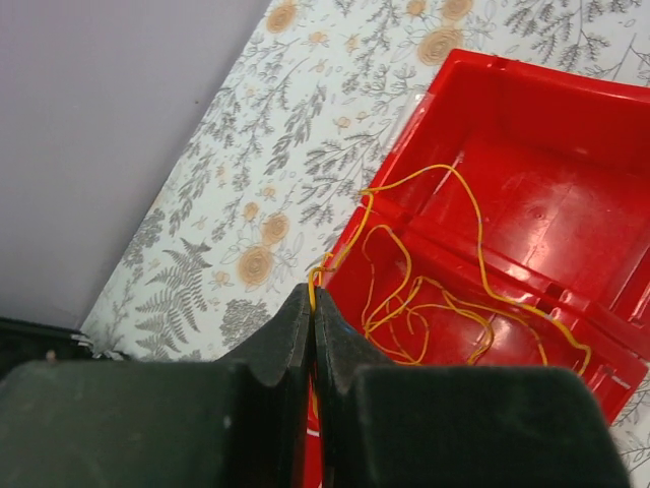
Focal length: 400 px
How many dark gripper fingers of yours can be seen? Two of my gripper fingers can be seen.
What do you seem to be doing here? Moving a yellow cord into or out of a red bin
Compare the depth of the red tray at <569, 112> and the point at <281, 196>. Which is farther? the point at <281, 196>
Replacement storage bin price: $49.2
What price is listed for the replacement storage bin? $49.2
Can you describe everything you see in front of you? My dark gripper is holding part of a thin, tangled yellow cord, and the rest of it trails over red plastic bins. The bins sit on a pale surface printed with grey leaves and tan flowers. A plain grey area fills the upper left.
